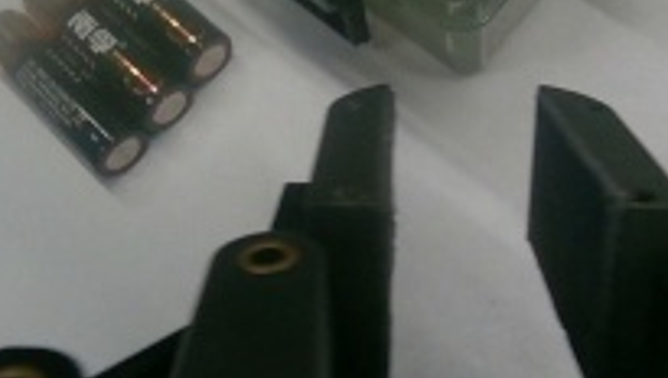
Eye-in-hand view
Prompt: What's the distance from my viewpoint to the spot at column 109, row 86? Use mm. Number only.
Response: 165

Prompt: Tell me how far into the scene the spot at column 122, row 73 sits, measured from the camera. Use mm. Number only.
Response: 163

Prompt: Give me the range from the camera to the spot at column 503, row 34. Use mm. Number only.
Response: 151

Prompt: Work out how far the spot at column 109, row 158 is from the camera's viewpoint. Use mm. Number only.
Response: 162

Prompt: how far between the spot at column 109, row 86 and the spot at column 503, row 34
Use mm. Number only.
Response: 90

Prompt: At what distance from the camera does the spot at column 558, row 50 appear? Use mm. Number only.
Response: 158

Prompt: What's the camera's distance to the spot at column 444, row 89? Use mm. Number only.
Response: 162

